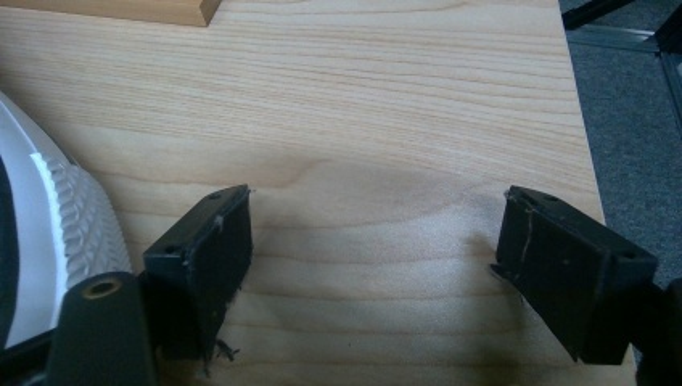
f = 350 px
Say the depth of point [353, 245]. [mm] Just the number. 107
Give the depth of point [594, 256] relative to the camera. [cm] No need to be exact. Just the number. 6
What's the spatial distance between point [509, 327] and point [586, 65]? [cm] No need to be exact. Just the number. 116
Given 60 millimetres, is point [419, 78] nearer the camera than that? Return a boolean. false
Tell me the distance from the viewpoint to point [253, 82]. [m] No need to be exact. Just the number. 0.14
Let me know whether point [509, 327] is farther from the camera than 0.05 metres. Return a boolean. true
